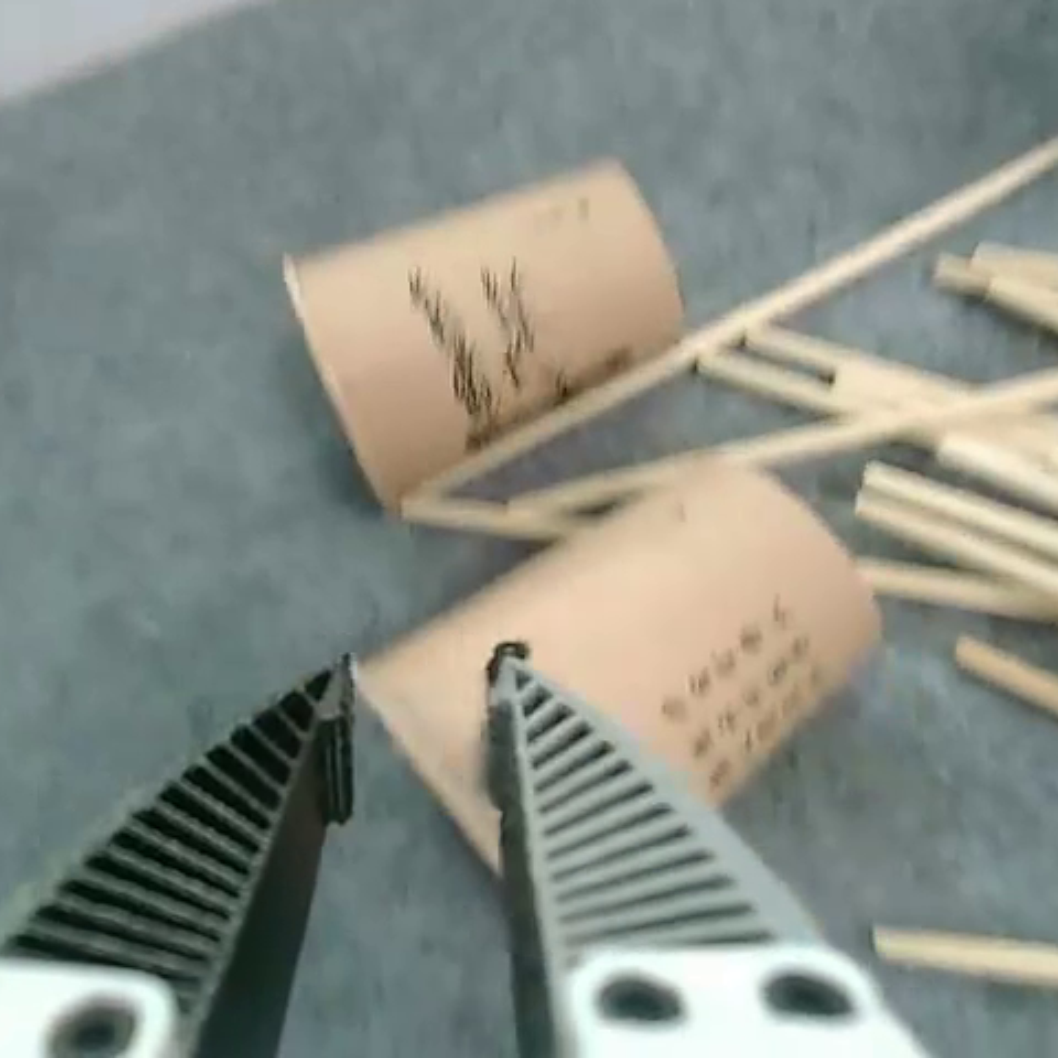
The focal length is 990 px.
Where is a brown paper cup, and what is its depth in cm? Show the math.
Position in the image: (452, 325)
Edges: (326, 388), (661, 241)
Apparent size = √((661 − 326)² + (388 − 241)²) = 366 px
Real size ≈ 8.7 cm
Distance from the camera = focal length × real size ÷ apparent size = 990 × 8.7 ÷ 366 = 23.5 cm
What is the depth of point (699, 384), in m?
0.269
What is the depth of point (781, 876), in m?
0.207
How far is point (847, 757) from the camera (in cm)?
21.2
